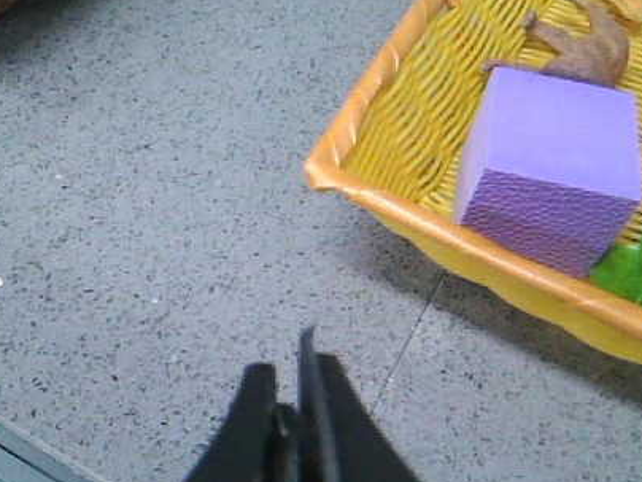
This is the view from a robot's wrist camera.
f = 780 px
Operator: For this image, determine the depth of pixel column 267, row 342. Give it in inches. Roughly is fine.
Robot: From where the picture was taken, pixel column 267, row 342 is about 14 in away.
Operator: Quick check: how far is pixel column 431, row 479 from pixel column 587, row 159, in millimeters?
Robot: Between pixel column 431, row 479 and pixel column 587, row 159, the distance is 139 mm.
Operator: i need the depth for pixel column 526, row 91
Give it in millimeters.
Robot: The z-distance from the camera to pixel column 526, row 91 is 327 mm.
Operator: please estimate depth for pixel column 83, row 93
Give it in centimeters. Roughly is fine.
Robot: Pixel column 83, row 93 is at a depth of 42 cm.
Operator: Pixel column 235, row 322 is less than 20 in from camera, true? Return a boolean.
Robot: True
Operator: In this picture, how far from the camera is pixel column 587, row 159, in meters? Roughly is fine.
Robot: Relative to the camera, pixel column 587, row 159 sits at a depth of 0.31 m.
